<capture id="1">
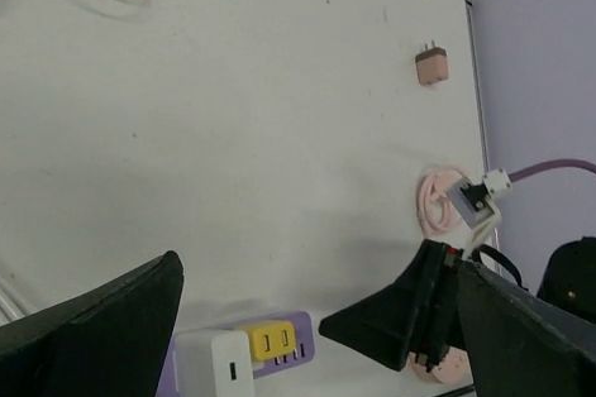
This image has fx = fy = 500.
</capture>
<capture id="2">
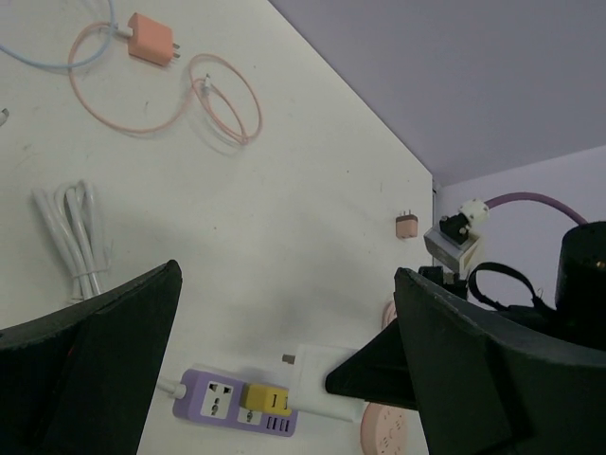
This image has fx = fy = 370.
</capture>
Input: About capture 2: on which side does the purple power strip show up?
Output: Left
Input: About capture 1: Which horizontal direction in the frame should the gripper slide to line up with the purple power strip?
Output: Left
